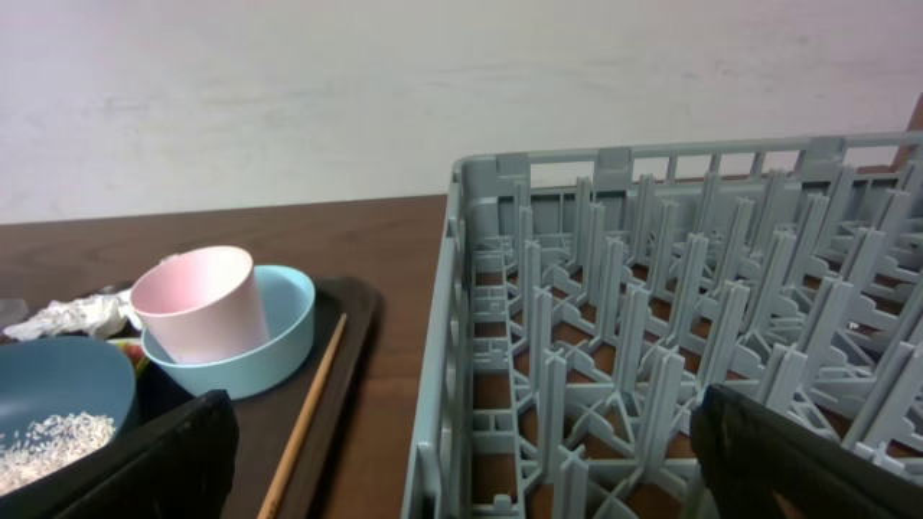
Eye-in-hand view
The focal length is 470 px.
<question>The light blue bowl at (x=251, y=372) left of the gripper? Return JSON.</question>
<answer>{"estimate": true}</answer>
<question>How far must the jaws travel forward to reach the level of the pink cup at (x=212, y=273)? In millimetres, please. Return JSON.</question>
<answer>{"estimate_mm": 219}</answer>
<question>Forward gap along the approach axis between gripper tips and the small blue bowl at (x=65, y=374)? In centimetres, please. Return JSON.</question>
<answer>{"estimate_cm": 18.3}</answer>
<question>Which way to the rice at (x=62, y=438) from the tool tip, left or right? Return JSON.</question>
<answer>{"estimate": "left"}</answer>
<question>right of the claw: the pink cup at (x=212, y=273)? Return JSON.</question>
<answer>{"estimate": false}</answer>
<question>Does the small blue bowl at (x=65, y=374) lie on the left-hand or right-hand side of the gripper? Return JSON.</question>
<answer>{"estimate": "left"}</answer>
